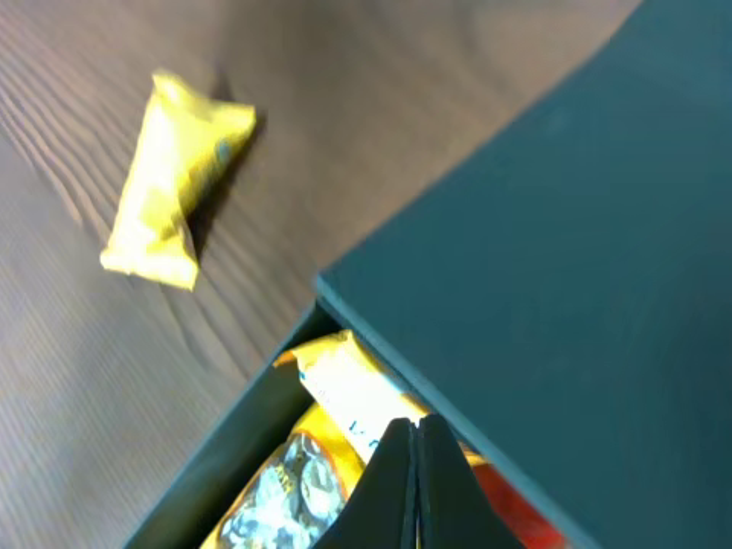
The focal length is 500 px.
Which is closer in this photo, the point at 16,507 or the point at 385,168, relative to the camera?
the point at 385,168

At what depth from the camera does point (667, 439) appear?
13.5cm

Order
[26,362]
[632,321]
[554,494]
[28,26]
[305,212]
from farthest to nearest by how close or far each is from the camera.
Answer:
1. [28,26]
2. [26,362]
3. [305,212]
4. [632,321]
5. [554,494]

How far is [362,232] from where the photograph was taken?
267 millimetres

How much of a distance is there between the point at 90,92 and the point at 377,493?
41.8 centimetres

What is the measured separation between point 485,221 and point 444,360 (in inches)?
2.23

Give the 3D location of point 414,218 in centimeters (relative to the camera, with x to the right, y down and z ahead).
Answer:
(1.8, -2.1, 18.5)

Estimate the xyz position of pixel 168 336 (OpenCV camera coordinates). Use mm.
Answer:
(-119, 37, 312)

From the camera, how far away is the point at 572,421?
0.141m

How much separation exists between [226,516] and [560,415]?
14.9 centimetres

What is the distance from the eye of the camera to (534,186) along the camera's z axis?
0.187 metres

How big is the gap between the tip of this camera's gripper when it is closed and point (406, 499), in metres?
0.029

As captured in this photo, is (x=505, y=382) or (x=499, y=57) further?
(x=499, y=57)

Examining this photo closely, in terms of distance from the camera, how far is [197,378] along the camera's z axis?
297mm

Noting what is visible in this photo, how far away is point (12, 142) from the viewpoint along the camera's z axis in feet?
1.377

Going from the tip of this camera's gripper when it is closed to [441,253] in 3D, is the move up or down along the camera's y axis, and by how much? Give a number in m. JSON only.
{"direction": "up", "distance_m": 0.042}

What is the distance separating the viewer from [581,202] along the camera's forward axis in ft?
0.593

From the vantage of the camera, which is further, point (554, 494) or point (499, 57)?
point (499, 57)

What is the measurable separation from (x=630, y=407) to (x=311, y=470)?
0.377ft

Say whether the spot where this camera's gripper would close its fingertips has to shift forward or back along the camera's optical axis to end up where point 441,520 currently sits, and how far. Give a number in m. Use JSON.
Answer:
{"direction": "back", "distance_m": 0.037}

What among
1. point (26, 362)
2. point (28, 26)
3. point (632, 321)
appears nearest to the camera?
point (632, 321)

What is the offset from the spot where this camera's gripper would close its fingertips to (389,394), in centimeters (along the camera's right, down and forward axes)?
(0.0, 0.6, 7.1)

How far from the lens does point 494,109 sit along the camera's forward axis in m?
0.246

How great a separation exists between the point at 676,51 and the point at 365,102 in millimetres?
157

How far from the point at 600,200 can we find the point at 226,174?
0.223 meters

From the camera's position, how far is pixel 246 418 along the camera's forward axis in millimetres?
193

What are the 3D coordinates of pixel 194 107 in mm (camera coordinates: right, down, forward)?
(-102, -100, 304)
